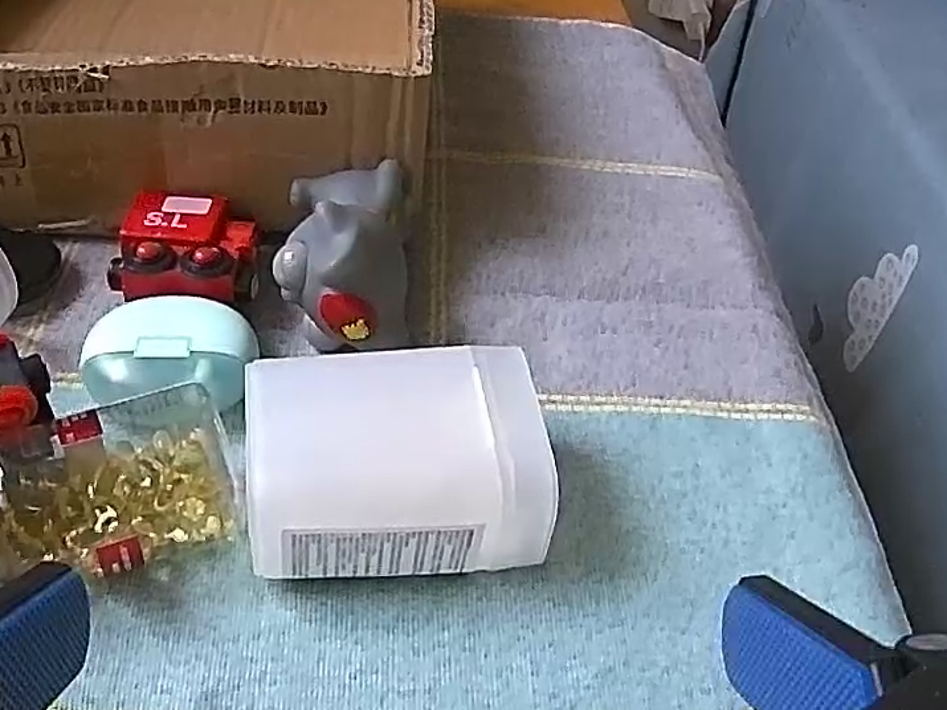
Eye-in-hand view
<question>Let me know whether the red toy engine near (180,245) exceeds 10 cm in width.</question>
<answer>Nope</answer>
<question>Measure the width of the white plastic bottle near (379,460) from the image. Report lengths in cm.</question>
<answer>8.2</answer>
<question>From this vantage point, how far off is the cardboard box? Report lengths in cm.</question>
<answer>50.8</answer>
